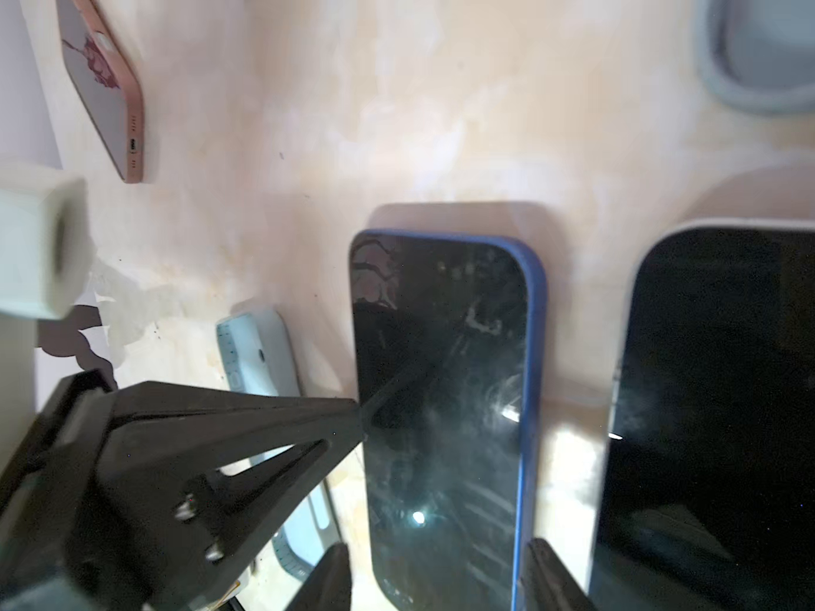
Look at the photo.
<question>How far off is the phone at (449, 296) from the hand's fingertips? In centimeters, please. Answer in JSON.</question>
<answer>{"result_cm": 6.4}</answer>
